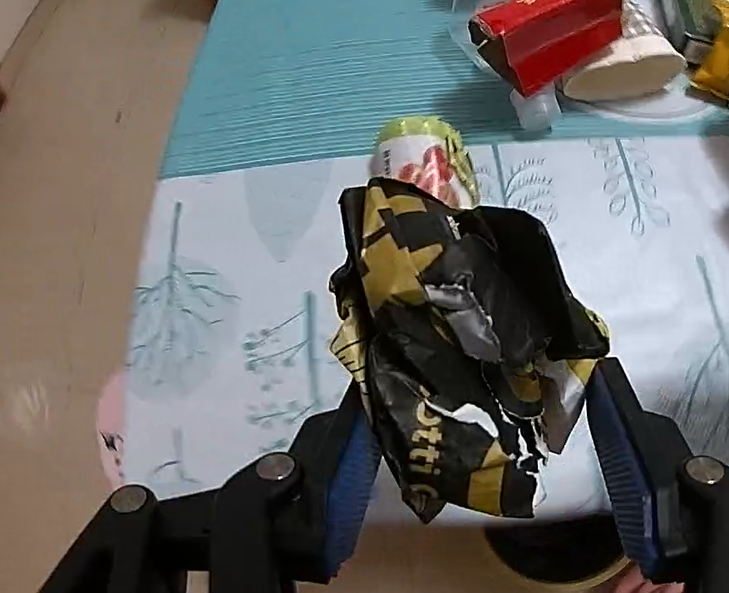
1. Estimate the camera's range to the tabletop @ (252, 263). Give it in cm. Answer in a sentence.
The tabletop @ (252, 263) is at a depth of 28.5 cm.
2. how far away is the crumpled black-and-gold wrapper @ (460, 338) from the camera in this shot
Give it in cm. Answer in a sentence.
The distance between the lens and the crumpled black-and-gold wrapper @ (460, 338) is 9.4 cm.
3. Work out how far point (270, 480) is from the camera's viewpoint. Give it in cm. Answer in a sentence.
The camera is separated from point (270, 480) by 7.9 cm.
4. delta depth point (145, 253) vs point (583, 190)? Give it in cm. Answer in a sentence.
Measured from the camera, point (145, 253) sits behind point (583, 190) by 4.0 cm.
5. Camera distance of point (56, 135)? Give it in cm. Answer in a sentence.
The camera sees point (56, 135) at a depth of 134.8 cm.
